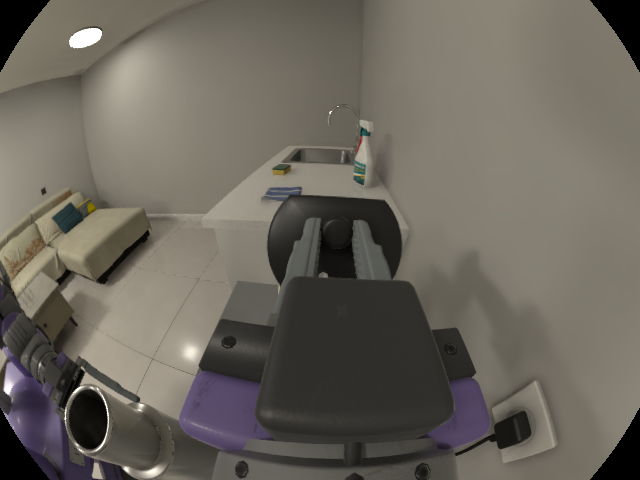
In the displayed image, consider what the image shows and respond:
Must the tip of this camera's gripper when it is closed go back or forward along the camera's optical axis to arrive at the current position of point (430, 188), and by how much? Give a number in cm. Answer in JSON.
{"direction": "forward", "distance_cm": 27.9}

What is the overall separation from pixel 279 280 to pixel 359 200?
0.316 ft

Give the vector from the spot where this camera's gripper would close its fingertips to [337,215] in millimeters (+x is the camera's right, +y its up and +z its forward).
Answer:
(1, 11, 7)

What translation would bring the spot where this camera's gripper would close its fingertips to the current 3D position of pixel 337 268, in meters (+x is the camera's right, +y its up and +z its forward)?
(0.001, -0.032, 0.008)

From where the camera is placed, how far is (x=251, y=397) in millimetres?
41

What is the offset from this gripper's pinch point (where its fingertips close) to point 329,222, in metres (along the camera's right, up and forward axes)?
(-0.006, 0.004, -0.012)

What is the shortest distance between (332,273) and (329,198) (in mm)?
62

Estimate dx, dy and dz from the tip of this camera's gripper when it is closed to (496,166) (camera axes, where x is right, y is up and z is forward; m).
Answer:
(0.231, 0.093, 0.051)

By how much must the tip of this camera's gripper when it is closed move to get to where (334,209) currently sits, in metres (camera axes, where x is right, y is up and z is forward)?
(-0.001, 0.016, 0.007)

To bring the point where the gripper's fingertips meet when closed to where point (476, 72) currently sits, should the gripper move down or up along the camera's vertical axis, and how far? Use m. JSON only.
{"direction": "up", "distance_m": 0.262}

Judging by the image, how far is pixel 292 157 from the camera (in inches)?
52.94

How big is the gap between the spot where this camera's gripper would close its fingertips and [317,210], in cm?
2.3

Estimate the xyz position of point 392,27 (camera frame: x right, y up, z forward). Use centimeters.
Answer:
(30.2, 88.5, 55.9)

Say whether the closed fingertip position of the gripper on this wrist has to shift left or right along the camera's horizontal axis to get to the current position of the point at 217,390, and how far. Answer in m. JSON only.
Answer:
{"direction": "left", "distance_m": 0.038}

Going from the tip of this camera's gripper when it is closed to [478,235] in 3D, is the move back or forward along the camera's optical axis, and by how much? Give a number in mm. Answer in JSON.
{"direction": "forward", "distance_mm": 102}

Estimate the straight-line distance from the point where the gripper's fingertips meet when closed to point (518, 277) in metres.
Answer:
0.227

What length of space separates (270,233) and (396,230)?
0.351 ft

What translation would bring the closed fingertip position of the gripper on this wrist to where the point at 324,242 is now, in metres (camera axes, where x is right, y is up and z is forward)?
(-0.010, -0.011, -0.009)

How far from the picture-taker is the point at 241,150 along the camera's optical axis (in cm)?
199.6

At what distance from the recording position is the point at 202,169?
2.115 m
